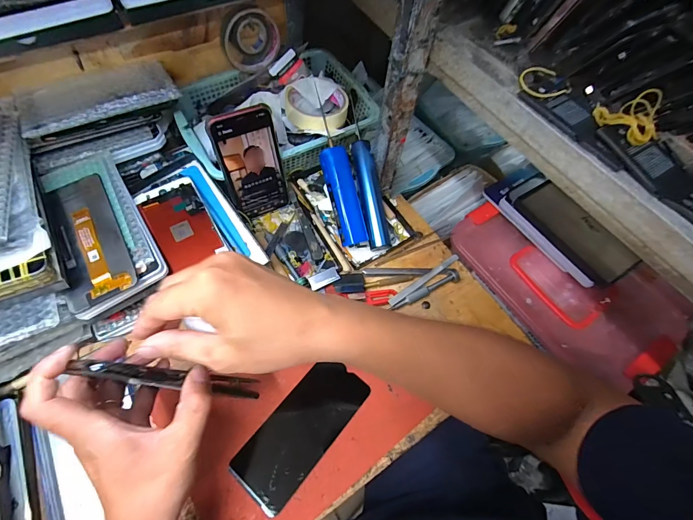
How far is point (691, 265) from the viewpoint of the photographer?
0.831ft

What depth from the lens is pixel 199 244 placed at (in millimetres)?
414

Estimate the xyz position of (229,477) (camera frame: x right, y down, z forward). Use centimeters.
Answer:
(-11.8, 21.9, 35.0)

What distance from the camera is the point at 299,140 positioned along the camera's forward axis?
0.531 m

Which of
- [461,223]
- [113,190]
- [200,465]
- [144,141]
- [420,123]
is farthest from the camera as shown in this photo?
[420,123]

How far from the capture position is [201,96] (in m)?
0.522

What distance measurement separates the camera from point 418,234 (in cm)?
50.2

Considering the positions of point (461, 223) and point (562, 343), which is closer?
point (562, 343)

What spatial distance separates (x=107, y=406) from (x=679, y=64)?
20.23 inches

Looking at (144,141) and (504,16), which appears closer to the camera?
(504,16)

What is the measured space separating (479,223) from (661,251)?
30.2cm

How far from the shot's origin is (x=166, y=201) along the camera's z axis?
1.394 ft

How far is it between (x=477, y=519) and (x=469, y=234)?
0.371 m

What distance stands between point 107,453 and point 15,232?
0.772 ft

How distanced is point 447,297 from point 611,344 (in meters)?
0.235

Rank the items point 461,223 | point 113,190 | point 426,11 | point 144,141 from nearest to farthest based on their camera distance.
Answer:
point 426,11 → point 113,190 → point 144,141 → point 461,223

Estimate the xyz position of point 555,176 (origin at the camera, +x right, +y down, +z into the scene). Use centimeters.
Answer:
(18.8, -7.5, 31.3)

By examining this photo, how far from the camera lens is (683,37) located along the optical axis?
0.241 metres

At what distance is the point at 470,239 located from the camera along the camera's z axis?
1.797 feet

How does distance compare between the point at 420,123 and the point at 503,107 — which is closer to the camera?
the point at 503,107

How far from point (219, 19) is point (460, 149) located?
503mm

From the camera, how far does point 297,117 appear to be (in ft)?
1.588

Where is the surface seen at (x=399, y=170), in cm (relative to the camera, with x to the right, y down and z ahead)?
(10.4, -17.7, 68.2)
